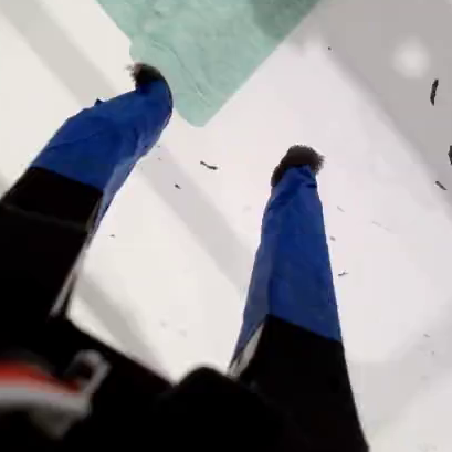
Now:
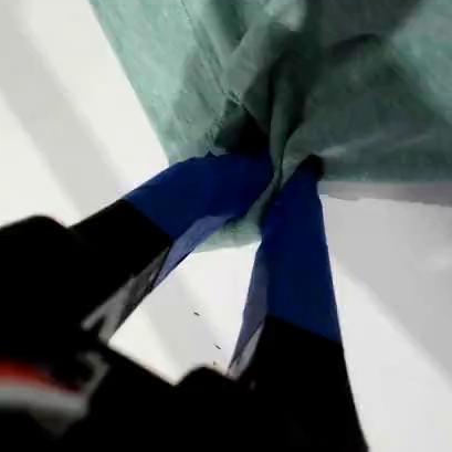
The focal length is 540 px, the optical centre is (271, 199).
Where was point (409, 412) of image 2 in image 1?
[281, 134]
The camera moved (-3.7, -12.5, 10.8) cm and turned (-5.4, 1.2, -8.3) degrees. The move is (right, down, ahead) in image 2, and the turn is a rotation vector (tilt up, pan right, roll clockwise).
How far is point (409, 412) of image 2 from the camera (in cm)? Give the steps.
Match in image 1: (281, 134)
Lens distortion: small
Without the rotation = (281, 134) rotated by (5.4, -1.2, 8.3) degrees = (283, 83)
Disparity in y = 83 - 412 = -329 px
Pixels from centre = 83 - 199 = -116 px
Depth = (focal length × move down - pixels from centre × move ahead) / disparity = (540 × (-12.5) - (-116) × 10.8) / (-329) = (-6750 - (-1252.8)) / (-329) = -5497.2 / (-329) = 16.7 cm
